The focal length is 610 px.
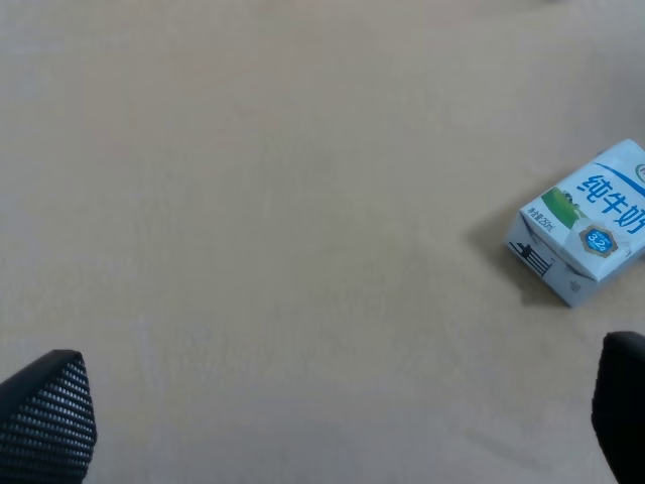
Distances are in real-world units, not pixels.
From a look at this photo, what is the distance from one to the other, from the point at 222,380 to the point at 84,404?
257mm

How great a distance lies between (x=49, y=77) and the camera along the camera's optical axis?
51.1 cm

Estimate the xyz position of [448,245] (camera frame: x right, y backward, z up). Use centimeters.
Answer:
(8.5, -42.2, -0.1)

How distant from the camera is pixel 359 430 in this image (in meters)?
0.35

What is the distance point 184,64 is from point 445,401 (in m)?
0.35

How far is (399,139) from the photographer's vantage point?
1.562 ft

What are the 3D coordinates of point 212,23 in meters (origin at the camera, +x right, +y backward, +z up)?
(-0.100, -0.550, 0.195)

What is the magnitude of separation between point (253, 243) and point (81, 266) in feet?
0.38

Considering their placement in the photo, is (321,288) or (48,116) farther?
(48,116)

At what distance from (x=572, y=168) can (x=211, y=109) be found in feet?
0.92

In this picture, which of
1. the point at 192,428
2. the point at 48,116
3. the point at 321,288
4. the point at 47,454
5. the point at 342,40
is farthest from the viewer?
the point at 342,40

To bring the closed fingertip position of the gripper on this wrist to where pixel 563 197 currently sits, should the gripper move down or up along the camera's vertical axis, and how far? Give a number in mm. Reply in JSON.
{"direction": "up", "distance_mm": 57}

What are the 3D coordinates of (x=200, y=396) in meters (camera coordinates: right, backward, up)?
(-0.074, -0.363, -0.090)

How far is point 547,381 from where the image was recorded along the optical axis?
0.37 metres

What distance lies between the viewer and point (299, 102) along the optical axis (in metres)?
0.50

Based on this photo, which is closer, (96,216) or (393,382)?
(393,382)

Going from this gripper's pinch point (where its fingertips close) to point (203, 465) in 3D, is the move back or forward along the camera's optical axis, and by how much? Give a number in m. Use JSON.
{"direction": "forward", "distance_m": 0.222}

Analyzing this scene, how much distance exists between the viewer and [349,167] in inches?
18.10

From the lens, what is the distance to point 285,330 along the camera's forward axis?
387 millimetres

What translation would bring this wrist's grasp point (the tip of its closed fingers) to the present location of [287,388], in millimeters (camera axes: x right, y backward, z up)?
(-26, -246, -58)

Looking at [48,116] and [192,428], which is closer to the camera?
[192,428]

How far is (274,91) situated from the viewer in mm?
504

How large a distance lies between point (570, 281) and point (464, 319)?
0.07 metres

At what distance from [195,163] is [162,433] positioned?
200 millimetres

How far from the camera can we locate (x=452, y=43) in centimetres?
53.7

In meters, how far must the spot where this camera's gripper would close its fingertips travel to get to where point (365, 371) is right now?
0.26

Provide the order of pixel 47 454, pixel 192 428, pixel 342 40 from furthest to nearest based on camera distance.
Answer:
pixel 342 40, pixel 192 428, pixel 47 454
